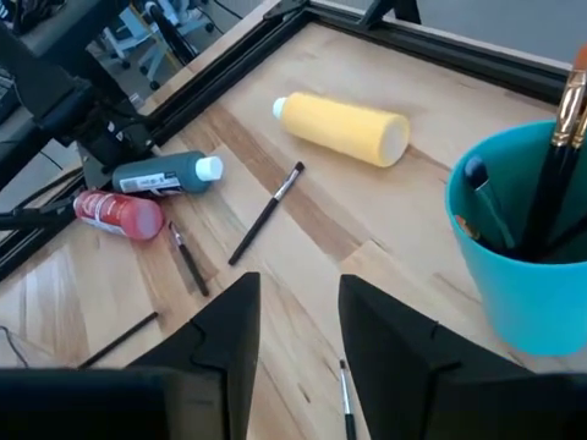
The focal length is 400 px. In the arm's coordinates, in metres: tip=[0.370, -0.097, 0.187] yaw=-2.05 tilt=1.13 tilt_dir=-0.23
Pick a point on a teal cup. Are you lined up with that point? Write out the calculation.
Teal cup: pixel (550, 238)
Where the gripper would land if it went straight down: (432, 438)
Error right in the image ≈ 0.090 m
Error up in the image ≈ 0.067 m
Image right, in the arm's axes = (cos(yaw), sin(yaw)) = (cos(-2.05), sin(-2.05)) = (-0.461, -0.887)
Image up, in the arm's axes = (-sin(yaw), cos(yaw)) = (0.887, -0.461)
Move = error right × image right + error up × image up = 0.090 × (-0.461, -0.887) + 0.067 × (0.887, -0.461) = (0.018, -0.111) m
Goal = tip + move = (0.370, -0.097) + (0.018, -0.111) = (0.388, -0.208) m
Length of the move = √(0.018² + (-0.111)²) = 0.112 m
Lined up (within 0.02 m)? 0.112 ≥ 0.02, so no
